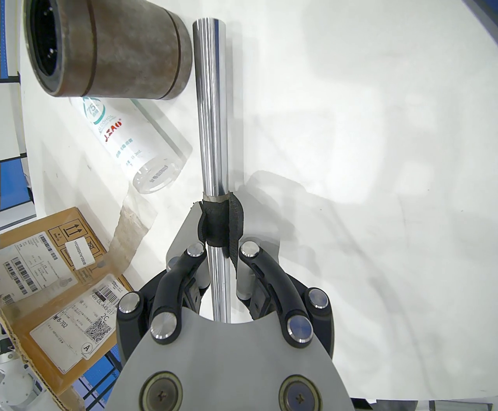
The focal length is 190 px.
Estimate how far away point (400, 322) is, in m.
0.102
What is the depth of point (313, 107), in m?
0.089
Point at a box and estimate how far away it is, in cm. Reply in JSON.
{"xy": [57, 313], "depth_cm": 25.4}
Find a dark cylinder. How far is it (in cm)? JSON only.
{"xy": [132, 49], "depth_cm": 8.5}
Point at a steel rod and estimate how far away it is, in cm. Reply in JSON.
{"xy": [210, 39], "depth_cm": 8.5}
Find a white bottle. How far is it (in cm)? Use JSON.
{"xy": [151, 164], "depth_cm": 12.6}
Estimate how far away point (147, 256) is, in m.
0.246
